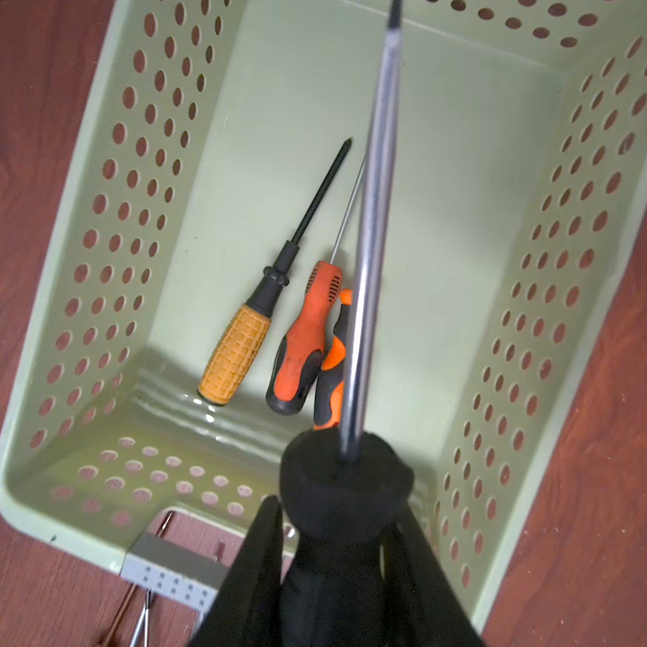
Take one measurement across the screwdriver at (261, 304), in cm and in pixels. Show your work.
Physical span: about 16.2 cm
Edge pixels: (207, 401), (352, 141)
Apparent span = sqrt((352 - 207)^2 + (401 - 141)^2) = 298 px
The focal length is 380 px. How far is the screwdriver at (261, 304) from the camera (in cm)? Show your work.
Depth = focal length * physical span / apparent span = 380 * 16.2 / 298 = 20.7 cm
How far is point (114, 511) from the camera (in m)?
0.18
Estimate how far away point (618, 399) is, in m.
0.23
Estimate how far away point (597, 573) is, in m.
0.23
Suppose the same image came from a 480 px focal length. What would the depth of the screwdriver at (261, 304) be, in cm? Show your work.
Depth = focal length * physical span / apparent span = 480 * 16.2 / 298 = 26.1 cm
